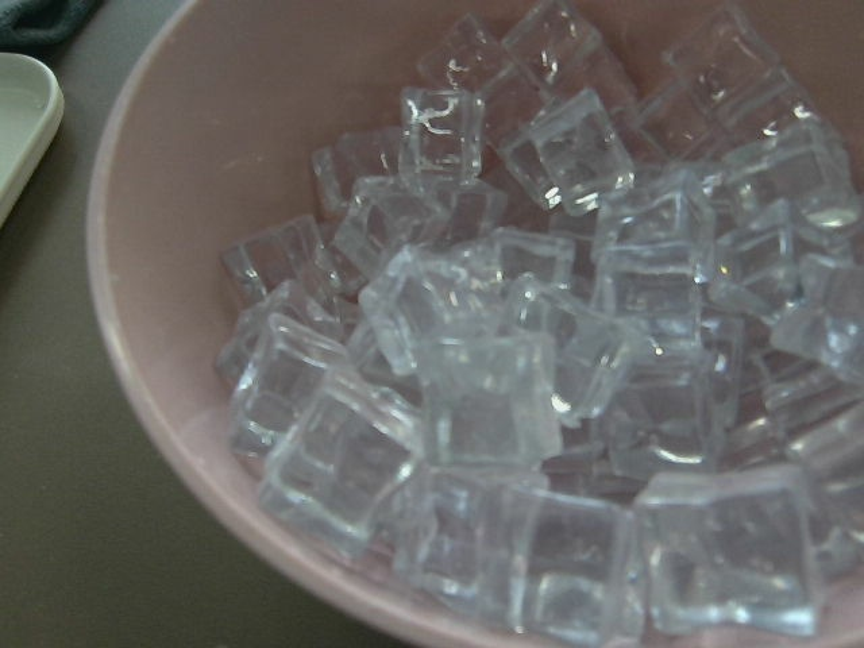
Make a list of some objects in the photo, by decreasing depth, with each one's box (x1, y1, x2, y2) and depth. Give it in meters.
1. white tray: [0, 53, 63, 225], 0.271 m
2. clear ice cube: [502, 0, 602, 96], 0.194 m
3. clear ice cube: [312, 127, 402, 216], 0.191 m
4. clear ice cube: [398, 88, 485, 185], 0.190 m
5. clear ice cube: [529, 89, 634, 216], 0.182 m
6. clear ice cube: [664, 1, 779, 111], 0.182 m
7. clear ice cube: [333, 177, 450, 279], 0.177 m
8. clear ice cube: [221, 215, 339, 304], 0.173 m
9. pink plastic bowl: [88, 0, 864, 648], 0.158 m
10. clear ice cube: [593, 348, 724, 479], 0.142 m
11. clear ice cube: [231, 313, 348, 456], 0.130 m
12. clear ice cube: [416, 333, 562, 468], 0.121 m
13. clear ice cube: [259, 370, 420, 558], 0.115 m
14. clear ice cube: [634, 464, 824, 636], 0.098 m

